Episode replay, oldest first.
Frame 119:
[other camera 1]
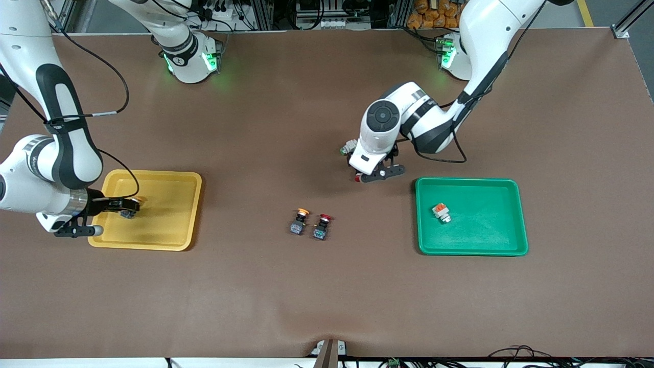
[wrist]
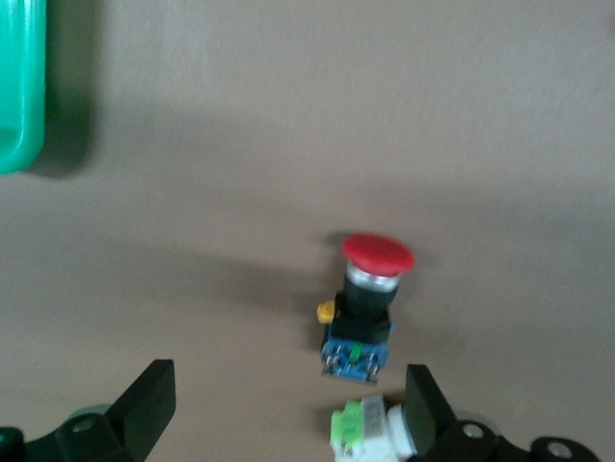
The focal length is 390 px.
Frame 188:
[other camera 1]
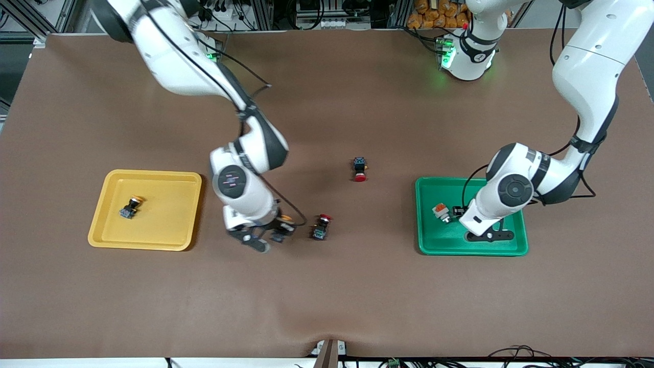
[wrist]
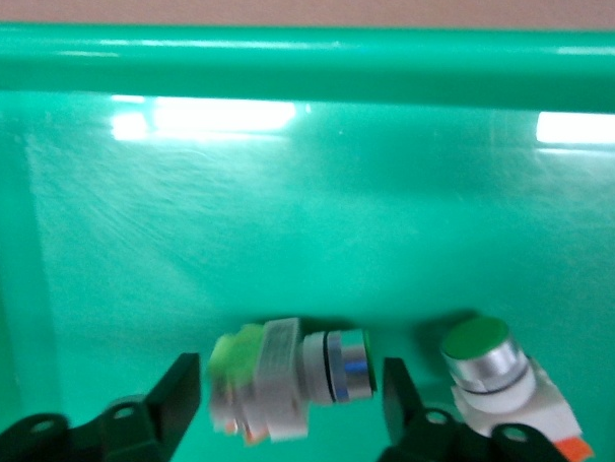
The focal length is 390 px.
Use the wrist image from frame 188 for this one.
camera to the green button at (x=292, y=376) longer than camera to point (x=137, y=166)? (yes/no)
no
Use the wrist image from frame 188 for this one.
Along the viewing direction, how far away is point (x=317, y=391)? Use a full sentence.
The distance between the camera and point (x=317, y=391) comes out to 0.146 m.
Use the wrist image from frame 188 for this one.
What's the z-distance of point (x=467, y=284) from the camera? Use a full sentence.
Point (x=467, y=284) appears at a camera distance of 0.159 m.
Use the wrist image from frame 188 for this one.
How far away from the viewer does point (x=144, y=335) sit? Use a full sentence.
By my estimate, point (x=144, y=335) is 0.188 m from the camera.
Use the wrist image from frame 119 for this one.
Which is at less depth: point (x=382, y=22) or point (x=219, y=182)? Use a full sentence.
Between point (x=382, y=22) and point (x=219, y=182), the one closer to the camera is point (x=382, y=22).
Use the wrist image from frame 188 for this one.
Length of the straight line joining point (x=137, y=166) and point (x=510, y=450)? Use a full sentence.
Between point (x=137, y=166) and point (x=510, y=450), the distance is 0.164 m.
